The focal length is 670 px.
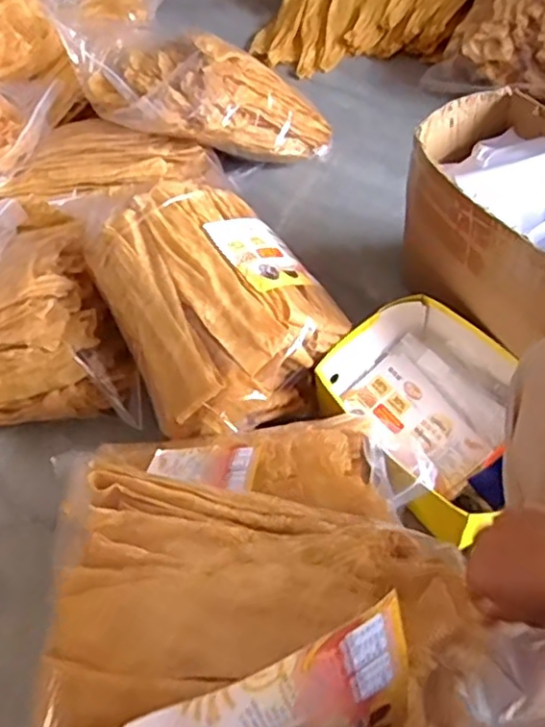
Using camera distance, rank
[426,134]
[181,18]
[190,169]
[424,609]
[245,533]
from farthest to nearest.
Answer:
[181,18], [190,169], [426,134], [245,533], [424,609]

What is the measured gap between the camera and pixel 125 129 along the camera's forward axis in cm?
115.7

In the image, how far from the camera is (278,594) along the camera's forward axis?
0.55 metres

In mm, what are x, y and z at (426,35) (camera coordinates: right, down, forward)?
(346, -739, 1455)

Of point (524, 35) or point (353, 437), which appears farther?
point (524, 35)

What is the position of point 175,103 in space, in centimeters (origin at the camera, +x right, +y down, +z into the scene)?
(-16.8, -45.2, 115.2)

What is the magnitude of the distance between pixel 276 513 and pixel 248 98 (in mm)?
831

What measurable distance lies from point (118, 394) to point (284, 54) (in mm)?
1017

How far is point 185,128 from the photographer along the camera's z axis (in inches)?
44.39

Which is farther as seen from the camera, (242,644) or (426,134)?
(426,134)

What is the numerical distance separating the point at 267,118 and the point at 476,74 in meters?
0.47

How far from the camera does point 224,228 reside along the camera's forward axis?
935mm

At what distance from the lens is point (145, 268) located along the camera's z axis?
2.881 feet

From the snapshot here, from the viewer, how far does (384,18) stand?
1.55m

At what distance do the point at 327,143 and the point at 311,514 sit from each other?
37.41 inches

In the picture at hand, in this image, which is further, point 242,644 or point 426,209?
point 426,209

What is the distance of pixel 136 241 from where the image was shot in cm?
89.2

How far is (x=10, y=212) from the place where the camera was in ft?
3.56

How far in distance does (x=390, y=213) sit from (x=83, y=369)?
651mm

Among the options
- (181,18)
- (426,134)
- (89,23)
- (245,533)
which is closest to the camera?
(245,533)

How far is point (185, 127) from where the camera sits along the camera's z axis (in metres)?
1.13

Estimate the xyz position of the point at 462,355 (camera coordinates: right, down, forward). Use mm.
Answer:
(280, -12, 974)

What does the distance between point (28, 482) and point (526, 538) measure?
30.10 inches
